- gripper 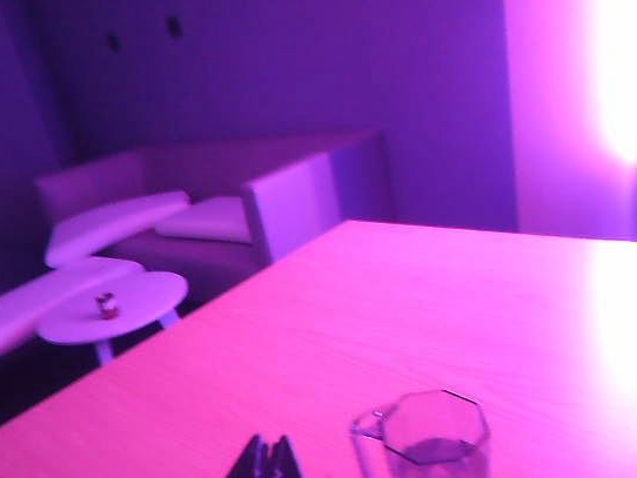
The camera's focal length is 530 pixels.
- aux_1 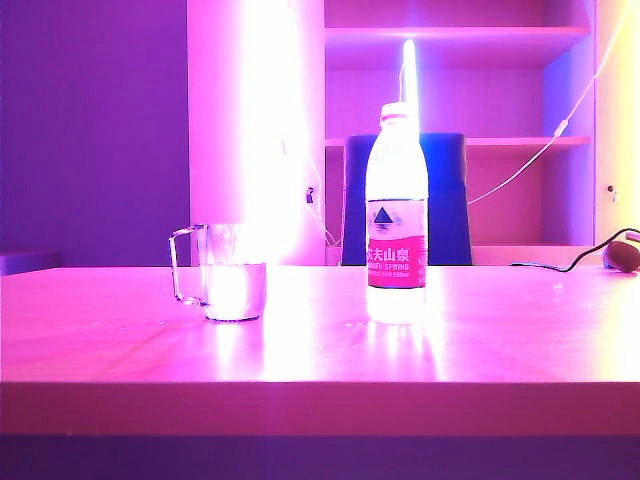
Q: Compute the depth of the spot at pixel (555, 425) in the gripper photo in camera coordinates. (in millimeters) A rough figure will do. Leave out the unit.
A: 506
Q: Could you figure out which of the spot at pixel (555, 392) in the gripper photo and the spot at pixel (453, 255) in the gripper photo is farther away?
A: spot at pixel (453, 255) in the gripper photo
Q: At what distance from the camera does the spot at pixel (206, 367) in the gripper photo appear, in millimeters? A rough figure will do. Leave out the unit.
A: 724
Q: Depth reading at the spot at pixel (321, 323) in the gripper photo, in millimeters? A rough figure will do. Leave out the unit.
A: 775
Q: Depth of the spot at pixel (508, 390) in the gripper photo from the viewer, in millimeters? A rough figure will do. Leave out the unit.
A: 564
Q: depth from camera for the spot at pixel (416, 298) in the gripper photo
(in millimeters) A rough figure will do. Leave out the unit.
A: 788
